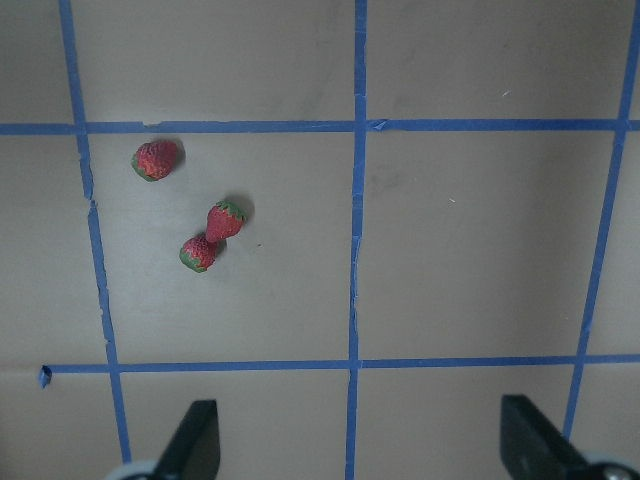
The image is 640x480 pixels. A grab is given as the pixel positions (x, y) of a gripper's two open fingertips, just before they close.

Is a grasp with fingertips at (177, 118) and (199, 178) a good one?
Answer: No

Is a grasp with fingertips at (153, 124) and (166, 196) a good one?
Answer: Yes

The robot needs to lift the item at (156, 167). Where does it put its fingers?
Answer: [[144, 130], [170, 188]]

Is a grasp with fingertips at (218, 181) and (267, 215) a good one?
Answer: No

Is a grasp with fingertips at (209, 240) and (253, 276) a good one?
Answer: No

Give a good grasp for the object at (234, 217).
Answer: [[202, 201], [250, 234]]

